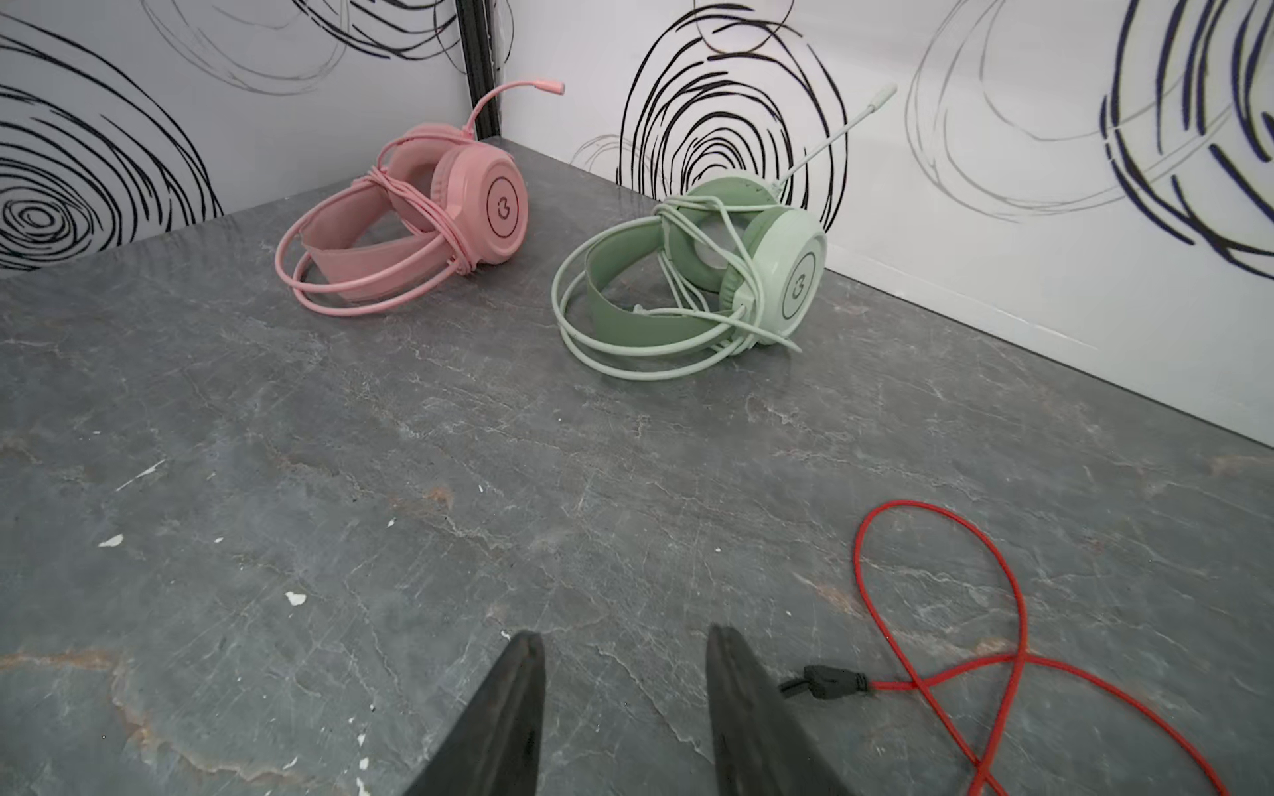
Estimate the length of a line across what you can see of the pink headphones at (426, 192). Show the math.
True span ≈ 14.6 cm
Edges: (400, 138), (465, 273)
Span in the image = √((465 - 400)² + (273 - 138)²) = 150 px
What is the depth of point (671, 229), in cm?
40.9
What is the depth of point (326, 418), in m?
0.316
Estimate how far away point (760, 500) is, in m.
0.286
